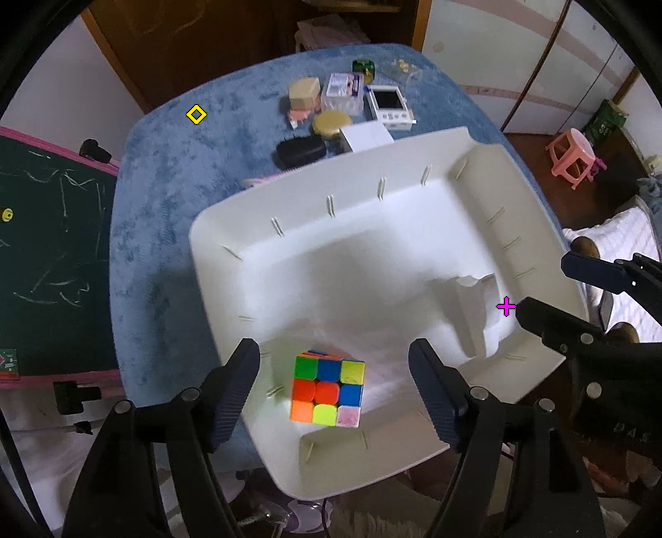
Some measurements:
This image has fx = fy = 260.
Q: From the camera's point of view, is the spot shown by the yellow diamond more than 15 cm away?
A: yes
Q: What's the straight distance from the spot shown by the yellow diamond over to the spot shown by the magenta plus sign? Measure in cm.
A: 55.0 cm
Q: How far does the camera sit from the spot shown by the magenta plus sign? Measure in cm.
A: 23.8 cm
